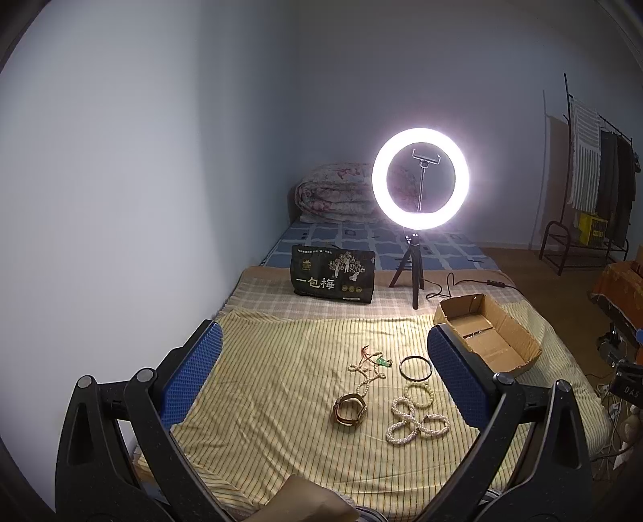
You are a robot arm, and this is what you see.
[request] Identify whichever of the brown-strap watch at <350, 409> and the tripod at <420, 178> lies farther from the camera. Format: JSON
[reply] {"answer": "tripod"}
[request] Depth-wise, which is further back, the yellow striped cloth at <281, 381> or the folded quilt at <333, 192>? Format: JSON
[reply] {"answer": "folded quilt"}
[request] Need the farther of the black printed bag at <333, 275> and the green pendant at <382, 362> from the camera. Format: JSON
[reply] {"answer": "black printed bag"}
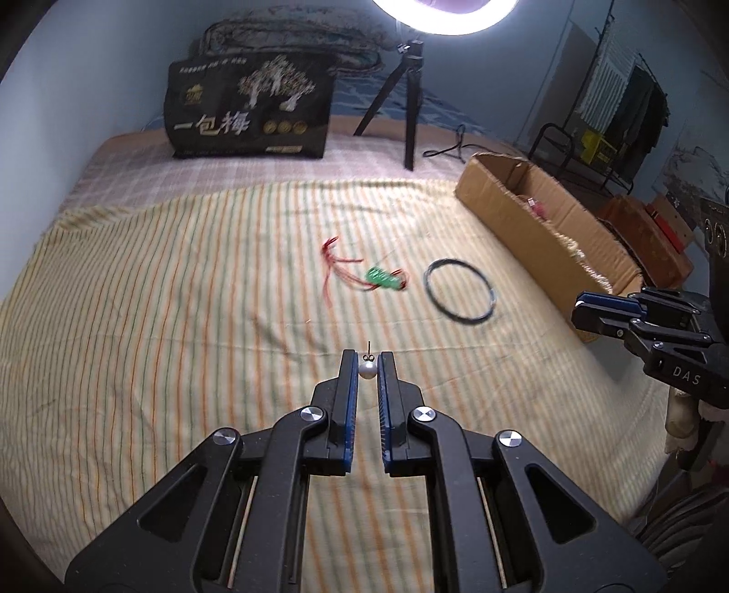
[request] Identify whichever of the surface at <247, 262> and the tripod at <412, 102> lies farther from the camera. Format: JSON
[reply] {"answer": "tripod at <412, 102>"}
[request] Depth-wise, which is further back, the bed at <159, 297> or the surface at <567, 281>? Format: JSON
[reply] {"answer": "surface at <567, 281>"}
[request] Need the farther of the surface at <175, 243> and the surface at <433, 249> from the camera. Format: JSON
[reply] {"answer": "surface at <433, 249>"}
